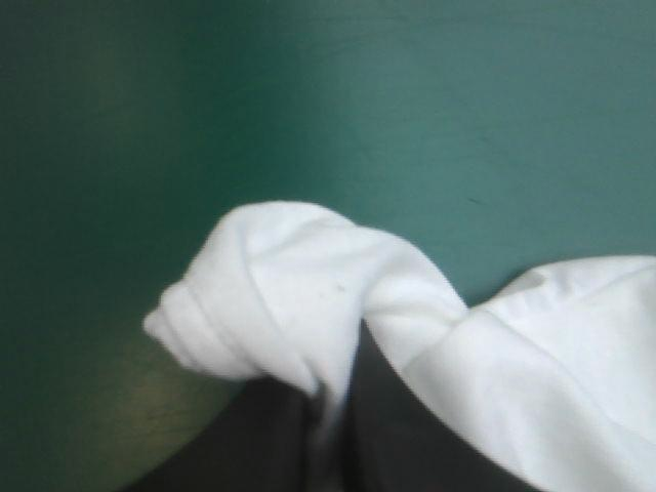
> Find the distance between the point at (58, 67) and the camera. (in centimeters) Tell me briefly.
Roughly 20.7 centimetres from the viewpoint.
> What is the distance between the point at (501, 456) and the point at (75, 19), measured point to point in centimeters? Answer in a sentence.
That's roughly 22.3 centimetres.
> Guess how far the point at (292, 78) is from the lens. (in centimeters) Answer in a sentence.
I'd say 19.6 centimetres.
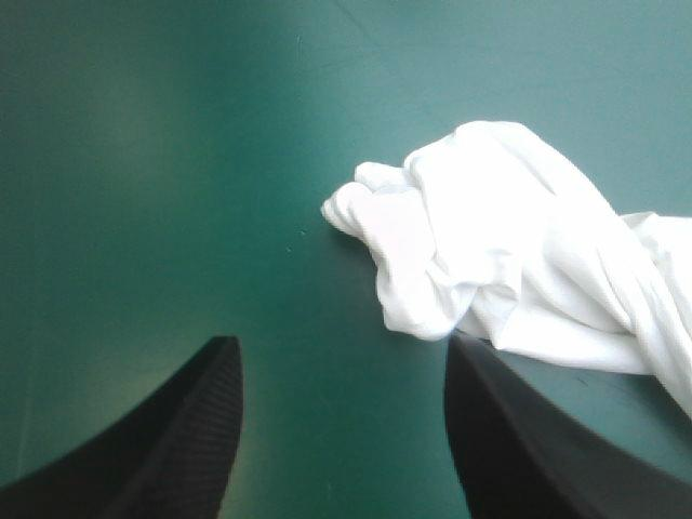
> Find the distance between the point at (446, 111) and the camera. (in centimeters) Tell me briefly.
Roughly 32.7 centimetres from the viewpoint.
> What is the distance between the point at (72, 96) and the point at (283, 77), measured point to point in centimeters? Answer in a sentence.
That's roughly 14.2 centimetres.
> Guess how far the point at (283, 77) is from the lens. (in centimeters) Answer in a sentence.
I'd say 34.4 centimetres.
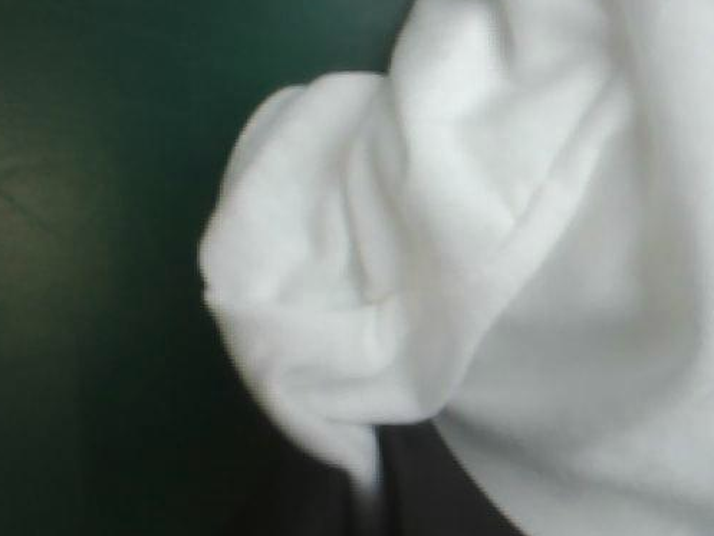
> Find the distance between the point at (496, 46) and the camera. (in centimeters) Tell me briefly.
Roughly 10.6 centimetres from the viewpoint.
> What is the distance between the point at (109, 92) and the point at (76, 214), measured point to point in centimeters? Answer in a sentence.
That's roughly 2.0 centimetres.
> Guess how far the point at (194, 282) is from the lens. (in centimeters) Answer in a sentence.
I'd say 11.5 centimetres.
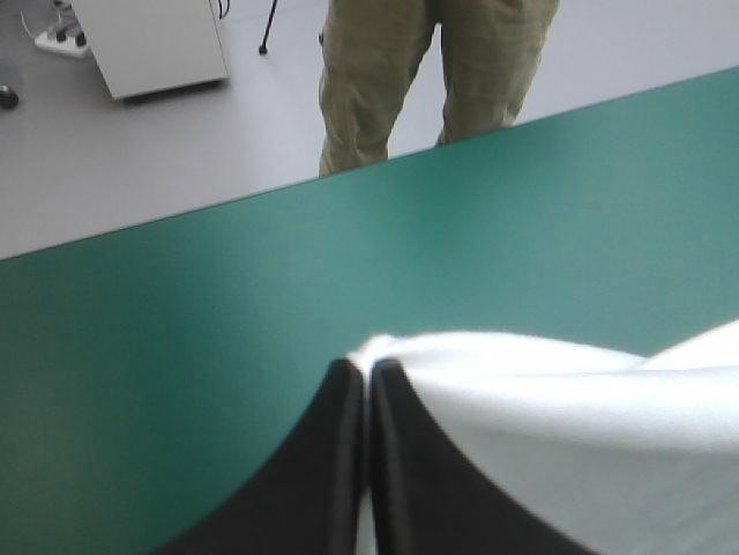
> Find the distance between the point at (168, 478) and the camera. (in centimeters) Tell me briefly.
Roughly 43.5 centimetres from the viewpoint.
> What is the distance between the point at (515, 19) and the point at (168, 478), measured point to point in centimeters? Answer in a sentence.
That's roughly 79.3 centimetres.
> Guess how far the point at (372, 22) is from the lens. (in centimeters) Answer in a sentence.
I'd say 89.5 centimetres.
